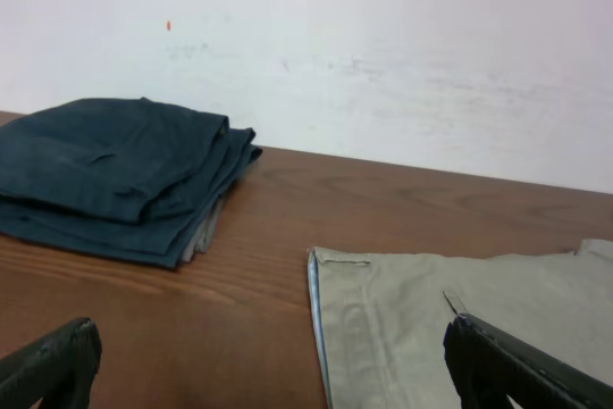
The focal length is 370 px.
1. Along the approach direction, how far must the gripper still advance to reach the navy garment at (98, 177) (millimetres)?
260
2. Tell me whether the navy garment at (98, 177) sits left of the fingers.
yes
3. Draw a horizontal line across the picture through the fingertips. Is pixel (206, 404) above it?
no
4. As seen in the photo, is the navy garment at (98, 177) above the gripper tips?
yes
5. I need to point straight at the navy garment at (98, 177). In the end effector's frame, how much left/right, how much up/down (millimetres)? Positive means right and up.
[-171, -61]
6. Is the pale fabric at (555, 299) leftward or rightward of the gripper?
right
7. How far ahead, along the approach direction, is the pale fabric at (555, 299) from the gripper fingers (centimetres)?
19.5
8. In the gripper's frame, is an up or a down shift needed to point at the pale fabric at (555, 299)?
down
